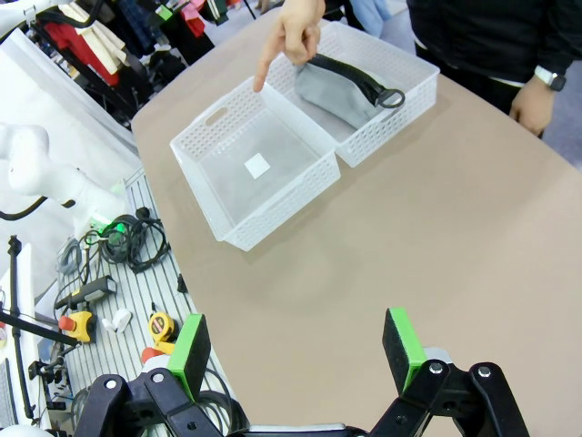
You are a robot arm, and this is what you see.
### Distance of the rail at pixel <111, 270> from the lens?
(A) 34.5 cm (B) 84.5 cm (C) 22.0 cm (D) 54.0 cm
(B) 84.5 cm

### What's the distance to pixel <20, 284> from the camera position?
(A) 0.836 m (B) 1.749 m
(A) 0.836 m

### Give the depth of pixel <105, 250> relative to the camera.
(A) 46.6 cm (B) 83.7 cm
(B) 83.7 cm

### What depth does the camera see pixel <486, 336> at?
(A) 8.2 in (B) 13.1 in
(B) 13.1 in

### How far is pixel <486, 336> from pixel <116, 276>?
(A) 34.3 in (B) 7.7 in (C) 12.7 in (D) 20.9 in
(A) 34.3 in

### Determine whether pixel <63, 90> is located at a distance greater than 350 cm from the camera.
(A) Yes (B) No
(B) No

